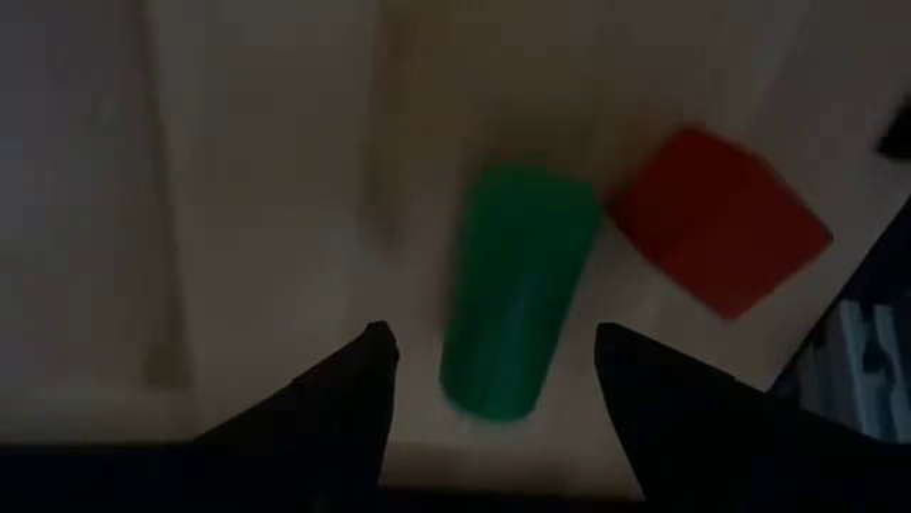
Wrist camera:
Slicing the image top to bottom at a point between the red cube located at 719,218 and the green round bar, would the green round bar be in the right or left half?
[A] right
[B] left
B
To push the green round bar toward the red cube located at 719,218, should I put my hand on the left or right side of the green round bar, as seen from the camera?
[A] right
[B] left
B
